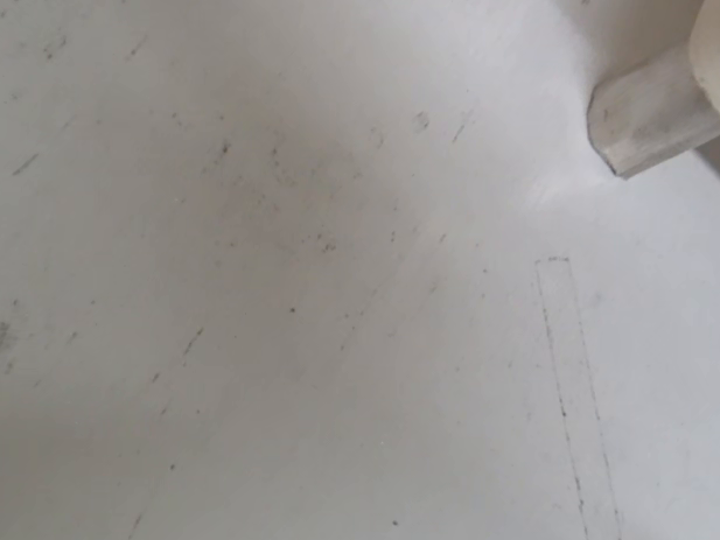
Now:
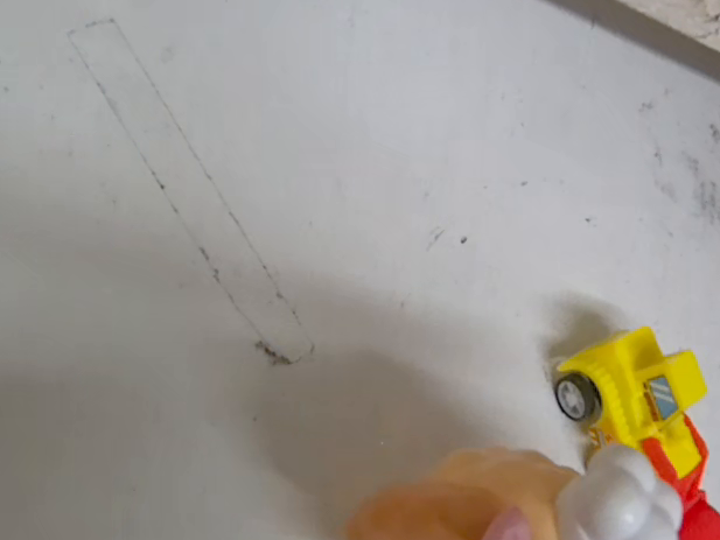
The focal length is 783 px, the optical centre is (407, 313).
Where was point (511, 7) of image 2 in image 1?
out of view
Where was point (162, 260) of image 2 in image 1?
[548, 480]
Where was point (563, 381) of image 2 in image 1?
out of view
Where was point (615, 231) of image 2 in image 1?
out of view
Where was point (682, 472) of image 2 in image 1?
out of view
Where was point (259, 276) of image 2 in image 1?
[611, 519]
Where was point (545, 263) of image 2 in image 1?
out of view
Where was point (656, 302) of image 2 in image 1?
out of view
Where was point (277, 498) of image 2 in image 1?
out of view
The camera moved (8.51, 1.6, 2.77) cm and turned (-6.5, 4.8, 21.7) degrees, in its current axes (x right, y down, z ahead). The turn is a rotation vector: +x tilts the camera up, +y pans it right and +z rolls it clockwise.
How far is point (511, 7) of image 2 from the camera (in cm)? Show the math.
Same point in image 1: out of view, so can't triangulate
Estimated depth ≈ 25.4 cm
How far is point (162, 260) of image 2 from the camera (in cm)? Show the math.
Same point in image 1: (548, 480)
Lens distortion: small, but non-square pixels can throw off triangulation
Estimated depth ≈ 18.2 cm
